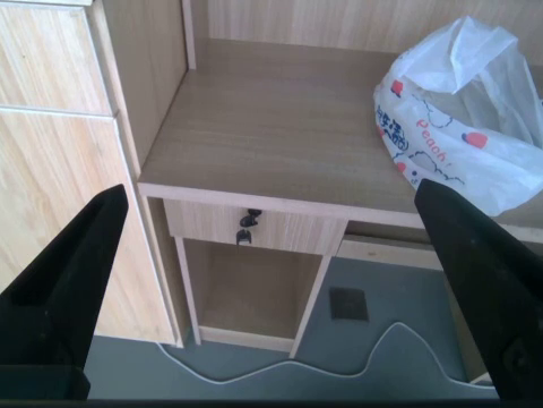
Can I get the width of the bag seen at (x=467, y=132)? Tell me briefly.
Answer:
About 232 mm across.
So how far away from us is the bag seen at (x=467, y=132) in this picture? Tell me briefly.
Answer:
Looks like 468 mm.
